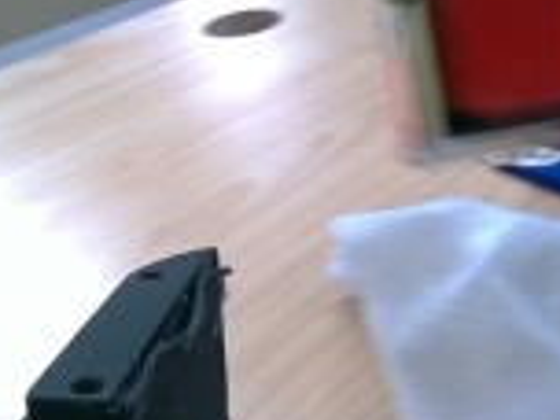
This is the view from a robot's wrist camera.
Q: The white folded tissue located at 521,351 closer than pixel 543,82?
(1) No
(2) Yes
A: 1
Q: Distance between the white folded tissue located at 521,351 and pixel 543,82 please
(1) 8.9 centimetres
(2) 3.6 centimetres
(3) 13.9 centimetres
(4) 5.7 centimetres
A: 3
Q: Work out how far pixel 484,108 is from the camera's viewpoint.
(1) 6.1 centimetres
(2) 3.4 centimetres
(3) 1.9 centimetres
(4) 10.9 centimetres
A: 4
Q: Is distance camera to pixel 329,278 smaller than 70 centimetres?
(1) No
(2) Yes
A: 2
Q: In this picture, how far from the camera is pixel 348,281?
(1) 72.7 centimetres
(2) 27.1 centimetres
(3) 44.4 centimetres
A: 2
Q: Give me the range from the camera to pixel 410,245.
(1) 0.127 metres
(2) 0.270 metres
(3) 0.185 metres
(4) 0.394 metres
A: 2
